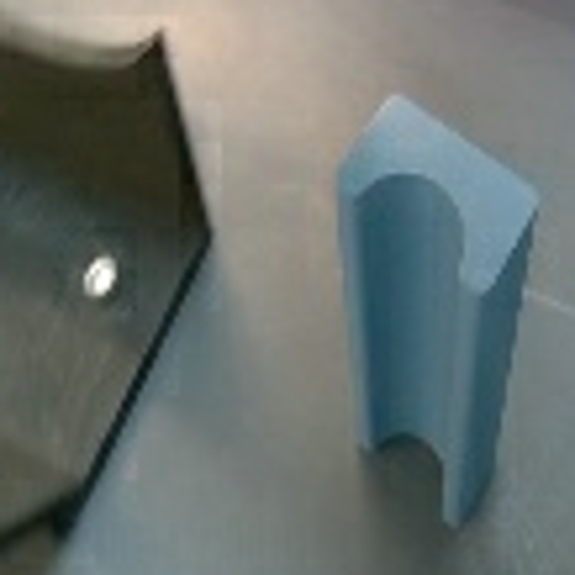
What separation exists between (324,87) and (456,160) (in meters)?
0.15

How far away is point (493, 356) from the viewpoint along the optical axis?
0.609ft

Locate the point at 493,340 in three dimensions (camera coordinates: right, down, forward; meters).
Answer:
(0.046, 0.009, 0.179)

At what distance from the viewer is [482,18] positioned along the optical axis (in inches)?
12.63

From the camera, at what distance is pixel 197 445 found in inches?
10.37

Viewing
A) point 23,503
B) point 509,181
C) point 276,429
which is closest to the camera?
point 509,181

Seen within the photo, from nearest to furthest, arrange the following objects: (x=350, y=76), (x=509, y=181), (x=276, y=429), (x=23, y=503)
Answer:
(x=509, y=181) → (x=23, y=503) → (x=276, y=429) → (x=350, y=76)

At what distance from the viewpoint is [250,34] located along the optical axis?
1.089 ft

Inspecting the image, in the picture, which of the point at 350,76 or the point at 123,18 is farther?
the point at 123,18

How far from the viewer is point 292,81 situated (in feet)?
1.05

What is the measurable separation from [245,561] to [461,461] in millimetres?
71

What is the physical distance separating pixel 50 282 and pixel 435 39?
15.7 cm

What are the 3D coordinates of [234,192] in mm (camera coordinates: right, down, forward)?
(-18, -26, 301)

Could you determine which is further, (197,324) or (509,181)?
(197,324)

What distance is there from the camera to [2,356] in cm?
27.7

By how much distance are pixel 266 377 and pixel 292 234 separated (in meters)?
0.04

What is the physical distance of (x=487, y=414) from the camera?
0.21 m

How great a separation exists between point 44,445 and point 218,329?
5.8 cm

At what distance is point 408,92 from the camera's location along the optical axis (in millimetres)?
310

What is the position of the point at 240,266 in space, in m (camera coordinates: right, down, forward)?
(-0.015, -0.006, 0.288)

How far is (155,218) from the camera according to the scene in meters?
0.29

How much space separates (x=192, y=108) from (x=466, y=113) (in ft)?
0.34
